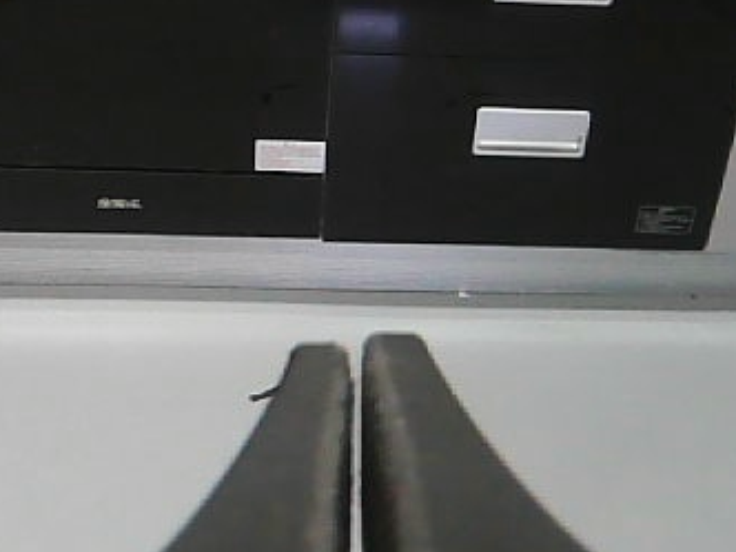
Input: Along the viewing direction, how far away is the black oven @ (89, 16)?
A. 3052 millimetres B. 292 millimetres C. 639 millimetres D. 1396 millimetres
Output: D
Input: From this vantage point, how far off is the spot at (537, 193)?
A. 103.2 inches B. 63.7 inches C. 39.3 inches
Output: B
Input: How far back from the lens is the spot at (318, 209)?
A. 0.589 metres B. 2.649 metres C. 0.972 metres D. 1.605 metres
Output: D
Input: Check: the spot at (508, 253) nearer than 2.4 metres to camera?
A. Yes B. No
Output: A
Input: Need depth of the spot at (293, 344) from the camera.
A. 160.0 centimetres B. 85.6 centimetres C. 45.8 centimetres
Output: A
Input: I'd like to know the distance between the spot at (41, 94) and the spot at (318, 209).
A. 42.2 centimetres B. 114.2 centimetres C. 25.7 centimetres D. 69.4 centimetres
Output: A
